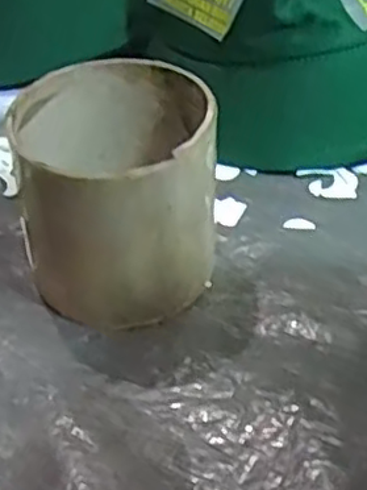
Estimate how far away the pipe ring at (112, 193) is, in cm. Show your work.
Edge pixels: (110, 59), (110, 329)
Real size: about 12.4 cm
Size in the image = 329 - 59 = 270 px
Focal length: about 790 px
Depth = focal length * real size / size in the image = 790 * 12.4 / 270 = 36.3 cm
